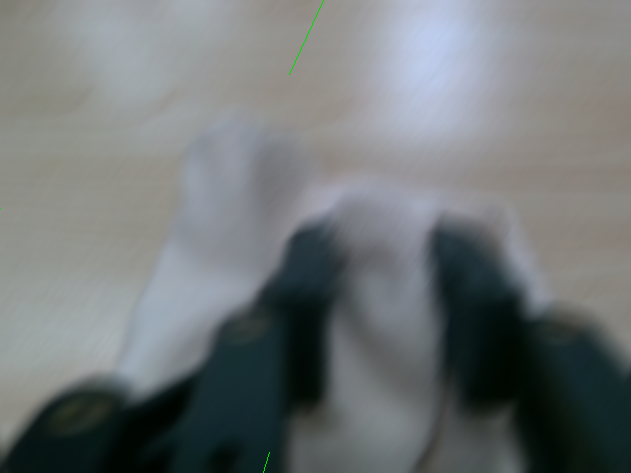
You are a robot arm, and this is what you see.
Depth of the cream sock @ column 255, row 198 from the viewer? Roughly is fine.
Approx. 101 millimetres.

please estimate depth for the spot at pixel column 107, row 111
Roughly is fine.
Approx. 161 millimetres.

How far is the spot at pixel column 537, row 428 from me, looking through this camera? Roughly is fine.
Approx. 60 millimetres.

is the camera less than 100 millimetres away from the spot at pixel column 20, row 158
No.

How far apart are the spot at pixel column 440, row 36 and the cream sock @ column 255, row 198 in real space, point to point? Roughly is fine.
Approx. 120 millimetres.

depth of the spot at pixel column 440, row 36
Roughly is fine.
Approx. 170 millimetres.

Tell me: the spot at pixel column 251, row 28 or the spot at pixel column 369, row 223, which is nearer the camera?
The spot at pixel column 369, row 223.

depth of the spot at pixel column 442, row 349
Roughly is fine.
Approx. 80 millimetres.

